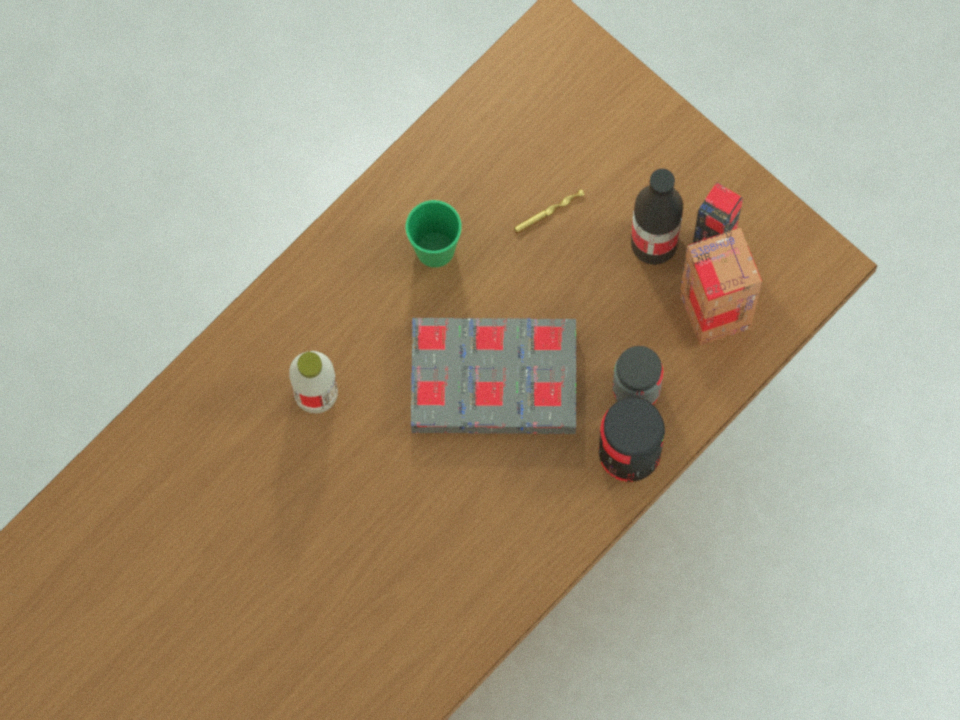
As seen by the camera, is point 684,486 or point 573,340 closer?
point 573,340

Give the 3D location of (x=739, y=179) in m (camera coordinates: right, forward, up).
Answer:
(0.330, 4.020, 0.230)

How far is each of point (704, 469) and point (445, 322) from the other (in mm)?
745

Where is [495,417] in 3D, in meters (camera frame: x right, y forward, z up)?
(0.019, 3.900, -0.071)

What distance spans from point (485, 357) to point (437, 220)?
188 millimetres

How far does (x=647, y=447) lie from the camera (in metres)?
3.79

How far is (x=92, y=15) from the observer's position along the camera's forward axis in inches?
187.60

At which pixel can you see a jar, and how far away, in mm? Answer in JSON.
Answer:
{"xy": [638, 374], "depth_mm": 3849}

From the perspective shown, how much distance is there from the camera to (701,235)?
3894 mm

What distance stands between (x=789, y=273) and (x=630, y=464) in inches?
13.92

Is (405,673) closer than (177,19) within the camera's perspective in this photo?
Yes

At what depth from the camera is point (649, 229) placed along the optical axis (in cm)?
386.5

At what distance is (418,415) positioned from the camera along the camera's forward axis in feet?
12.80

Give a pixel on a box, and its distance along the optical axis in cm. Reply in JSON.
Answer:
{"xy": [720, 286], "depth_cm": 377.9}

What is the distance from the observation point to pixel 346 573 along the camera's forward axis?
3879mm

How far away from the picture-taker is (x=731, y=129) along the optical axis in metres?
4.70

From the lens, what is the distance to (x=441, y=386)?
3.91 m

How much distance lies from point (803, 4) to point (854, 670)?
3.340 ft
